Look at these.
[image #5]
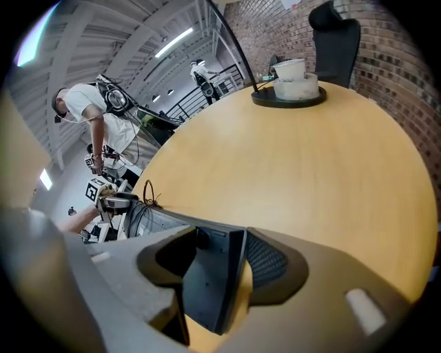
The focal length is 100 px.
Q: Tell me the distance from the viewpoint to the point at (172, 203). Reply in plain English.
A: I'd estimate 21.2 cm.
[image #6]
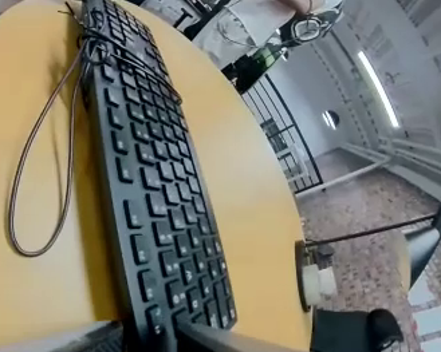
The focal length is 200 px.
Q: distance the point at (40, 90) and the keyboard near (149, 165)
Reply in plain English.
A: Approximately 10.3 cm.
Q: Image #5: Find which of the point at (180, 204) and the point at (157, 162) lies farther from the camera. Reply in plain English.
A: The point at (157, 162), I'd say.
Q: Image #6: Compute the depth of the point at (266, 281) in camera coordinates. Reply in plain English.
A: Somewhere near 30.9 cm.
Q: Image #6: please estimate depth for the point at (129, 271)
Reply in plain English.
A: Around 9.2 cm.
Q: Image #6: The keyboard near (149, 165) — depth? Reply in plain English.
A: That's 14.6 cm.
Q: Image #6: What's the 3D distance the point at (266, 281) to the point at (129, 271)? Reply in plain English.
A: The distance is about 27.7 cm.
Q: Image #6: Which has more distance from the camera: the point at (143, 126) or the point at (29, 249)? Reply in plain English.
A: It would be the point at (143, 126).
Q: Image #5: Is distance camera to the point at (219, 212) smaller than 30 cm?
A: yes
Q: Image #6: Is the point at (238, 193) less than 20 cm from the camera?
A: no
